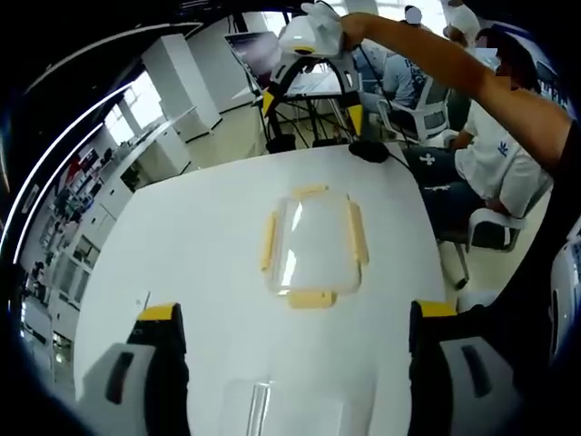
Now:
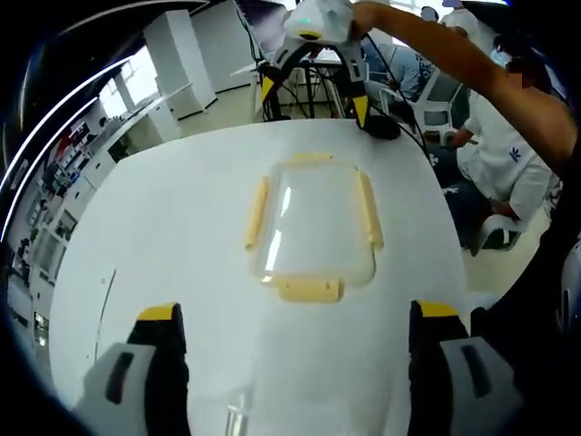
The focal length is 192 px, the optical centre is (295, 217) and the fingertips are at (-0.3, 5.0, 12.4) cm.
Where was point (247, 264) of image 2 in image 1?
[263, 283]
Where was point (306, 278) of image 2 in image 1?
[307, 289]
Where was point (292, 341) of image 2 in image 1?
[298, 339]
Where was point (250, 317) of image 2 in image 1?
[267, 322]
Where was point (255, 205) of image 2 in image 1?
[266, 235]
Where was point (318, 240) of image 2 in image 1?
[316, 260]
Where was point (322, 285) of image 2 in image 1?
[319, 294]
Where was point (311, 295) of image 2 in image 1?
[311, 302]
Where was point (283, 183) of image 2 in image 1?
[288, 214]
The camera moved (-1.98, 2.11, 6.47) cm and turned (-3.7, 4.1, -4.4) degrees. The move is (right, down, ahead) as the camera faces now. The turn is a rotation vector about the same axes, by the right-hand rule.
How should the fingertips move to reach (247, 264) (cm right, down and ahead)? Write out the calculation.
Same point in image 1: (263, 283)
Lens distortion: small
Without the rotation = (263, 283) rotated by (3.7, -4.1, 4.4) degrees = (245, 267)
Shift in y = 267 − 264 = 3 px, too small to triangulate
Estimated depth ≈ 22.1 cm
Right of the camera ≈ -5.7 cm
Down from the camera ≈ 5.7 cm
From the fingertips = (right, down, depth) − fingertips = (-5.7, 5.7, 22.1) − (-0.3, 5.0, 12.4) = (-5.4, 0.7, 9.7) cm
If I closed now, would that point be between the fingertips? no
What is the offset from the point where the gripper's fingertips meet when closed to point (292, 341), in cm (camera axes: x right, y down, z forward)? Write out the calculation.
Same point in image 1: (298, 339)
Lens distortion: too large to triangulate
Estimated depth ≈ 16.1 cm
Right of the camera ≈ -0.2 cm
Down from the camera ≈ 12.3 cm
From the fingertips = (right, down, depth) − fingertips = (-0.2, 12.3, 16.1) − (-0.3, 5.0, 12.4) = (0.1, 7.3, 3.7) cm
If I closed now, would that point be between the fingertips? no
